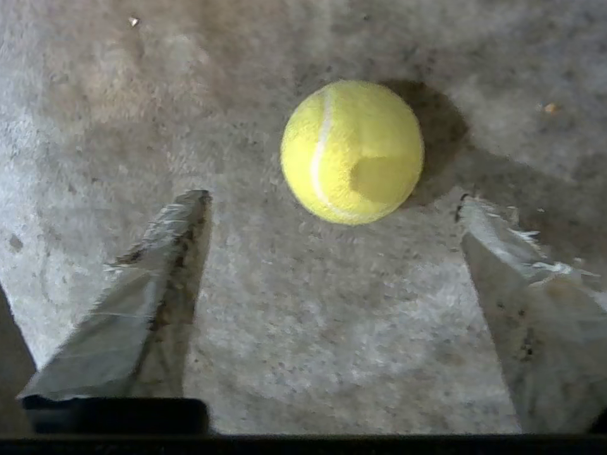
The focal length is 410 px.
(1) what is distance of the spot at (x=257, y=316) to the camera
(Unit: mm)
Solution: 302 mm
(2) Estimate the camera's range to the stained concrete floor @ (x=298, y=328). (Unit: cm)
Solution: 28.9 cm
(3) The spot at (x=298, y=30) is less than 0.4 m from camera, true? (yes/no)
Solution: Yes
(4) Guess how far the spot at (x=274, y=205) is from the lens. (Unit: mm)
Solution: 263 mm
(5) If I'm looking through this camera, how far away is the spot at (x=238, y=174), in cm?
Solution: 26.8 cm
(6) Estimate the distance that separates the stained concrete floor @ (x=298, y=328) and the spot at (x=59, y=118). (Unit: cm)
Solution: 25.8 cm
